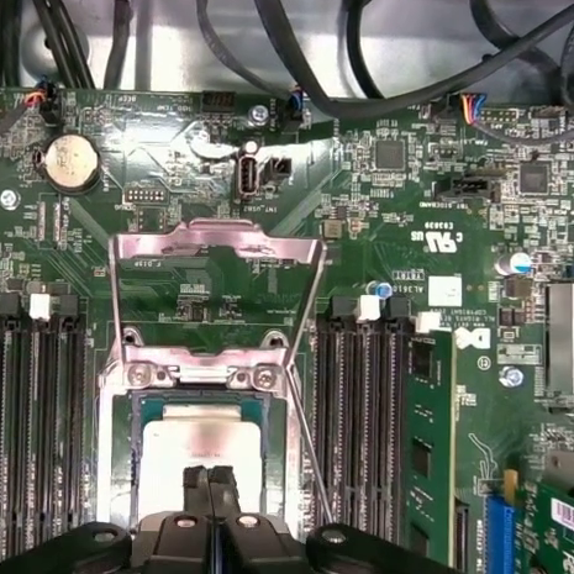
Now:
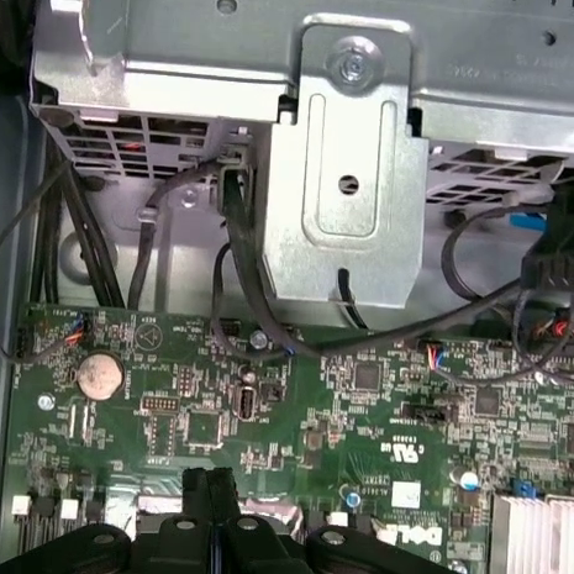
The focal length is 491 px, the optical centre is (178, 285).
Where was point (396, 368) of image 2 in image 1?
[424, 143]
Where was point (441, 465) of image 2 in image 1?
[484, 255]
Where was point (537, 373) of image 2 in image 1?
out of view
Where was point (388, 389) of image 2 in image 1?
[415, 168]
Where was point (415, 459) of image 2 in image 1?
[453, 249]
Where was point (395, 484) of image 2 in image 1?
[431, 279]
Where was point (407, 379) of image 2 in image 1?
[438, 156]
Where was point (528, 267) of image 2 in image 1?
out of view
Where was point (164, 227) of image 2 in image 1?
[142, 11]
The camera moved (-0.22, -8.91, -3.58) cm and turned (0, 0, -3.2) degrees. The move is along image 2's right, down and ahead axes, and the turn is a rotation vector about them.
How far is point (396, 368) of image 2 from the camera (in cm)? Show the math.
Same point in image 1: (424, 143)
Lens distortion: small
Without the rotation = (424, 143) rotated by (0, 0, 3.2) degrees = (432, 157)
Disparity in y = 157 − 368 = -211 px
Pixels from centre = 157 − 285 = -128 px
Depth = (focal length × move down − pixels from centre × move ahead) / disparity = (491 × (-8.91) − (-128) × (-3.58)) / (-211) = (-4374.81 − 458.24) / (-211) = -4833.05 / (-211) = 22.9 cm
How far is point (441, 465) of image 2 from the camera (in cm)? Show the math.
Same point in image 1: (484, 255)
Lens distortion: small
Without the rotation = (484, 255) rotated by (0, 0, 3.2) degrees = (485, 272)
Disparity in y = 272 − 465 = -193 px
Pixels from centre = 272 − 285 = -13 px
Depth = (focal length × move down − pixels from centre × move ahead) / disparity = (491 × (-8.91) − (-13) × (-3.58)) / (-193) = (-4374.81 − 46.54) / (-193) = -4421.35 / (-193) = 22.9 cm
